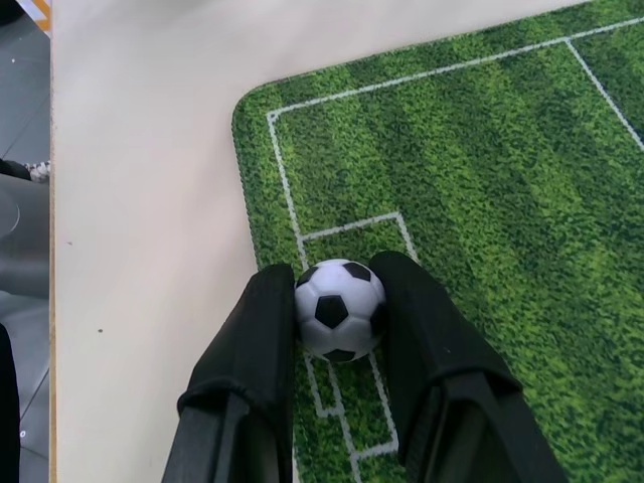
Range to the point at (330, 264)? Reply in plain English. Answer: 88 millimeters.
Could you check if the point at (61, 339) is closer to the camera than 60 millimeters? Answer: no
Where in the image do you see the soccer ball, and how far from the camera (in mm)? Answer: (340, 309), 80 millimeters
